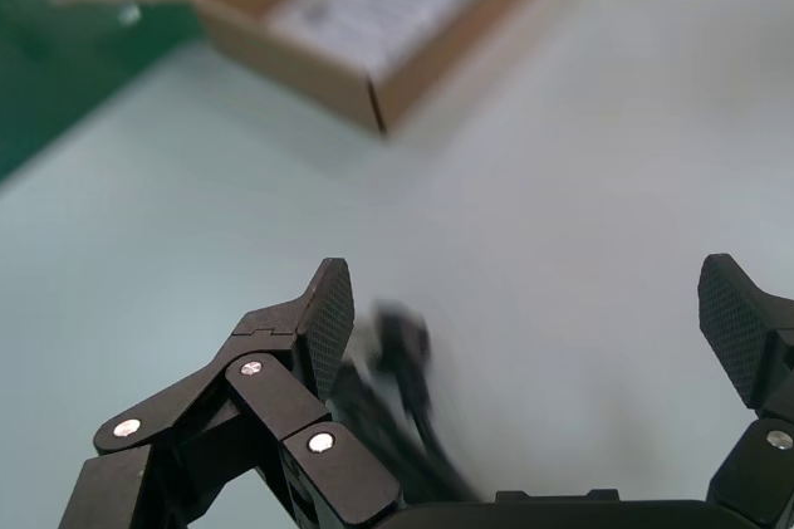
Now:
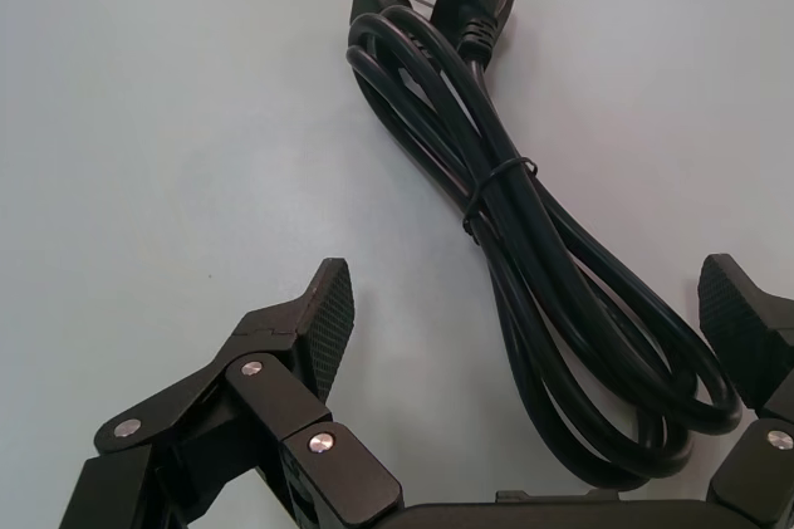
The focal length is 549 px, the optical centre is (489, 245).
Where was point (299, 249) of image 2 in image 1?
out of view
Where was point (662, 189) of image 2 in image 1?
[540, 444]
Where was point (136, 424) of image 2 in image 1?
on the gripper
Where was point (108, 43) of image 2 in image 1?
[23, 446]
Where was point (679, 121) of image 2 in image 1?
[536, 382]
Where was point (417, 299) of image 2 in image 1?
out of view
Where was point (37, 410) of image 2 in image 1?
out of view
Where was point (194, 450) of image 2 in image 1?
on the gripper
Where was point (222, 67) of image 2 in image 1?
hidden
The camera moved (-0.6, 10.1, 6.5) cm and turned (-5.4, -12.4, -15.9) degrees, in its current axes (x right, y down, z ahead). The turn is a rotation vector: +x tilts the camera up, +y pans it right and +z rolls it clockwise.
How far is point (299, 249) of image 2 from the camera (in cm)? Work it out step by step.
Same point in image 1: out of view, so can't triangulate
Depth ≈ 19.4 cm
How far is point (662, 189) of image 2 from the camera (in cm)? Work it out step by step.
Same point in image 1: (540, 444)
Lens distortion: small
Without the rotation = (540, 444) rotated by (5.4, 12.4, 15.9) degrees = (608, 416)
Disparity in y = 416 − 189 = 227 px
Pixels from centre = 416 − 245 = 171 px
Depth = (focal length × move down − pixels from centre × move ahead) ÷ disparity = (549 × 10.1 − 171 × 6.5) ÷ 227 = (5544.9 − 1111.5) ÷ 227 = 4433.4 ÷ 227 = 19.5 cm
